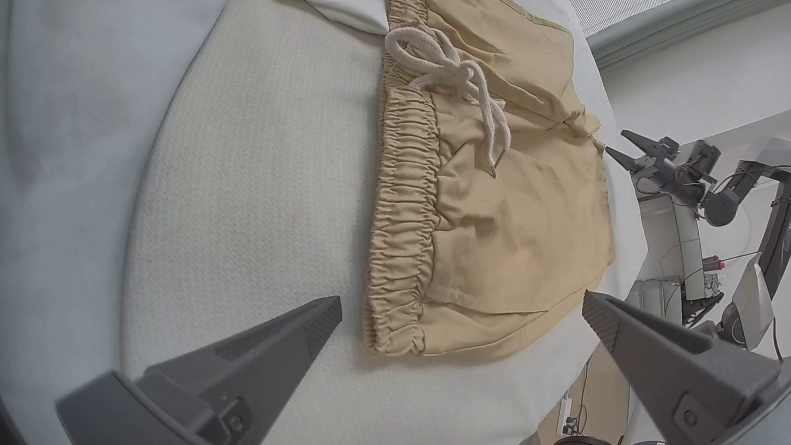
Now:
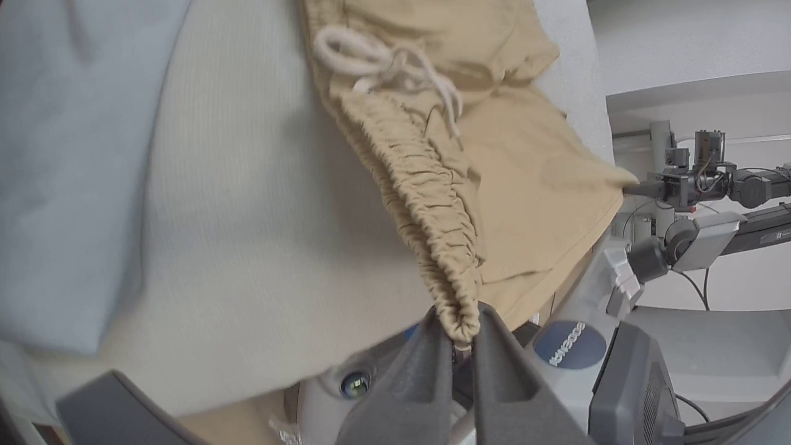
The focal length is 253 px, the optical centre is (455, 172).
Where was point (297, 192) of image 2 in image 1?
[355, 390]
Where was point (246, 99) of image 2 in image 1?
[268, 264]
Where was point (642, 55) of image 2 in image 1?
[656, 117]
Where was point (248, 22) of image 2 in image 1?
[268, 132]
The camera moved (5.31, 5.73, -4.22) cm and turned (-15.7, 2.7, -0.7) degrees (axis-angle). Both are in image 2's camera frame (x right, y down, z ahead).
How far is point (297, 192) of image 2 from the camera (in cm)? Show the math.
Match in image 1: (355, 390)
Lens distortion: too large to triangulate
Depth by eye: about 15.0 cm
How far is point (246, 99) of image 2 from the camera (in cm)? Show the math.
Match in image 1: (268, 264)
Lens distortion: too large to triangulate
Depth by eye: about 12.6 cm
